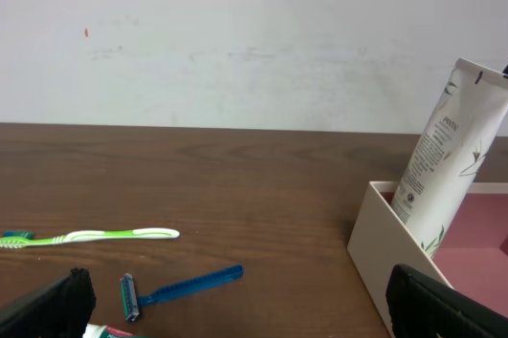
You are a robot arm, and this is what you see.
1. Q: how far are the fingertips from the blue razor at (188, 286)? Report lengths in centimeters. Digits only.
21.2
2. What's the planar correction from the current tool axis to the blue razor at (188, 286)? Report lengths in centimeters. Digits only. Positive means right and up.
(-4.1, -15.2)
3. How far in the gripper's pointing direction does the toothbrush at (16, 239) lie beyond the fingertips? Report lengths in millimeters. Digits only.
193
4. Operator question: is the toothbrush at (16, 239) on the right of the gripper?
No.
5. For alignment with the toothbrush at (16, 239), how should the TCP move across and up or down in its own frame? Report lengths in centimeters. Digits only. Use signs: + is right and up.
(-23.2, -13.7)
